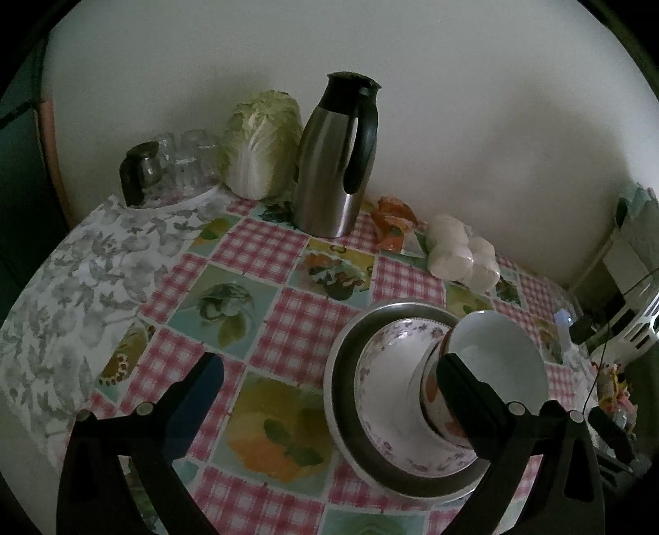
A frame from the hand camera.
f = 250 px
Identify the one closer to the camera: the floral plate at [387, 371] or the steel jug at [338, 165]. The floral plate
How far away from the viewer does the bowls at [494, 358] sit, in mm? 186 millimetres
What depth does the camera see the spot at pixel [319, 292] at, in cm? 35 centimetres
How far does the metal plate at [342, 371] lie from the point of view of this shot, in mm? 220 millimetres
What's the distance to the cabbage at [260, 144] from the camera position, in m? 0.35 metres
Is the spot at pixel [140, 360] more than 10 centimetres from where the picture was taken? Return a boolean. True
